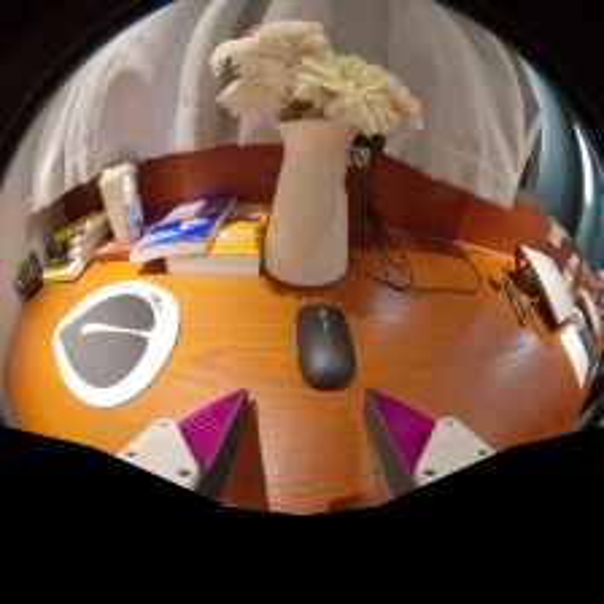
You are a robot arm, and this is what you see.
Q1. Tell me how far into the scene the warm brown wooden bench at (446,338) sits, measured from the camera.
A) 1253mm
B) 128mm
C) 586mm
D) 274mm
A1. D) 274mm

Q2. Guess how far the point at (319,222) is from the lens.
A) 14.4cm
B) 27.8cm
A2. B) 27.8cm

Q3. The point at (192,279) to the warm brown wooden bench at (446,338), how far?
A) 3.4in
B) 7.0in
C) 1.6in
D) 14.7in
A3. D) 14.7in

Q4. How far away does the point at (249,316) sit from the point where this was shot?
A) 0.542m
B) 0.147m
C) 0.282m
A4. C) 0.282m

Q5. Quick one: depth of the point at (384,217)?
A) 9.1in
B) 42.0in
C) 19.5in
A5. C) 19.5in

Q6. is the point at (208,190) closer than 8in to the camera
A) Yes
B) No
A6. B) No

